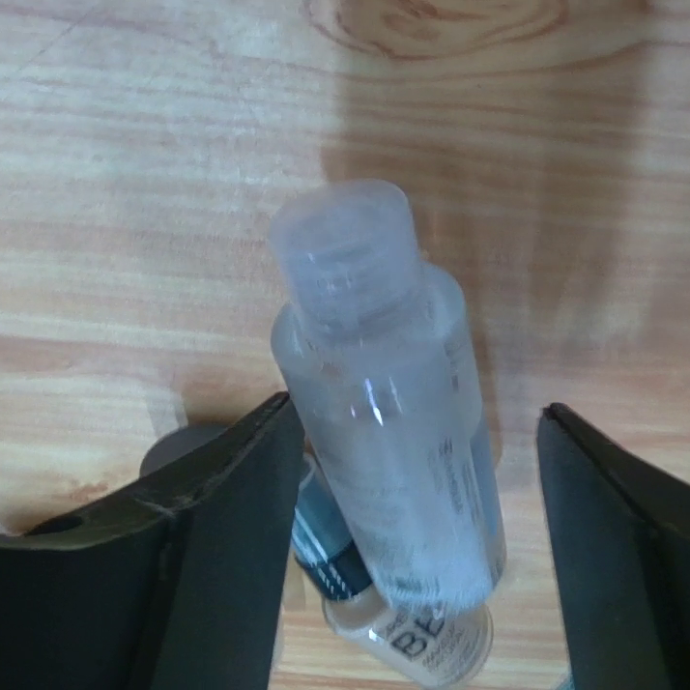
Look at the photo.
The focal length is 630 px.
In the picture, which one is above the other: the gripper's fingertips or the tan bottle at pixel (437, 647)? In the picture, the gripper's fingertips are above the tan bottle at pixel (437, 647).
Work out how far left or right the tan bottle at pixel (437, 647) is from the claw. Probably 0.004 metres right.
